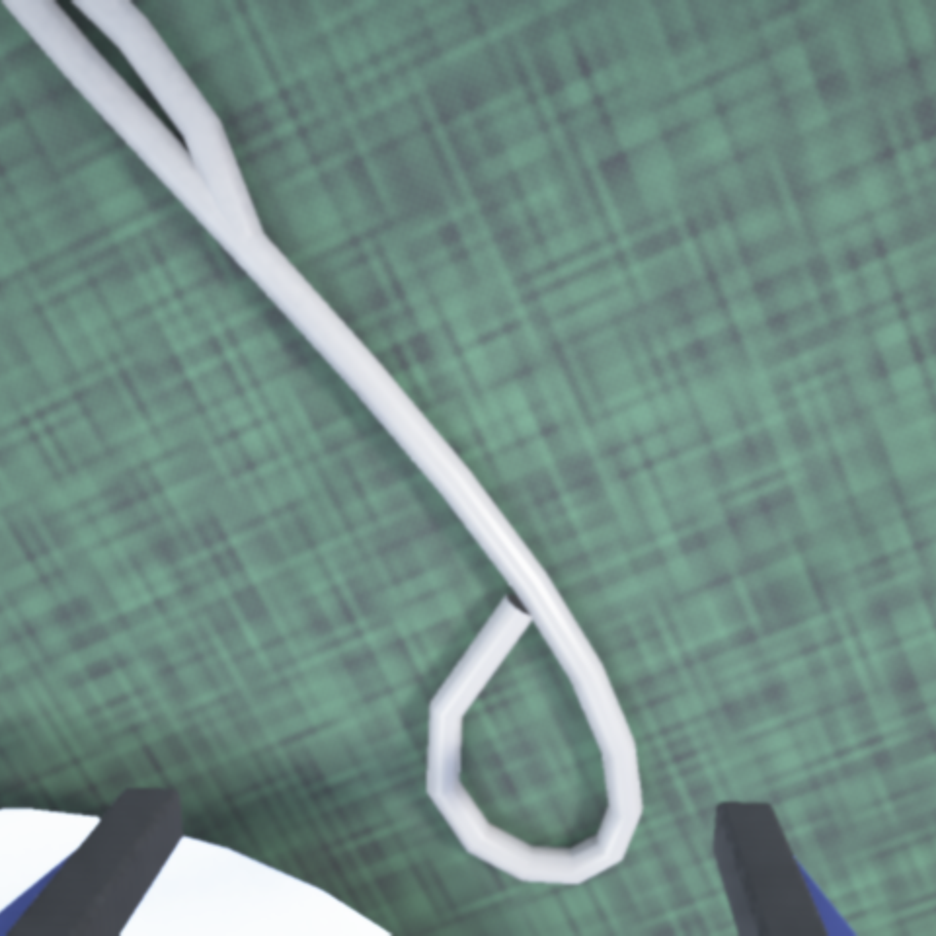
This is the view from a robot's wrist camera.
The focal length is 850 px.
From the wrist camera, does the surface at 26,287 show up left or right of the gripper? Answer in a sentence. For alignment with the surface at 26,287, the direction of travel is left.
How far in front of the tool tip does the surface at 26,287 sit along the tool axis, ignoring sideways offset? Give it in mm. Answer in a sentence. The along-axis distance from the fingertips to the surface at 26,287 works out to 38 mm.
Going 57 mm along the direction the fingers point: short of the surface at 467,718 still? no
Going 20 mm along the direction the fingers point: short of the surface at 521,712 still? yes
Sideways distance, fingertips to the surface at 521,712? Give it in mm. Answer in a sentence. To line the gripper up with the surface at 521,712, it needs to move 8 mm to the right.
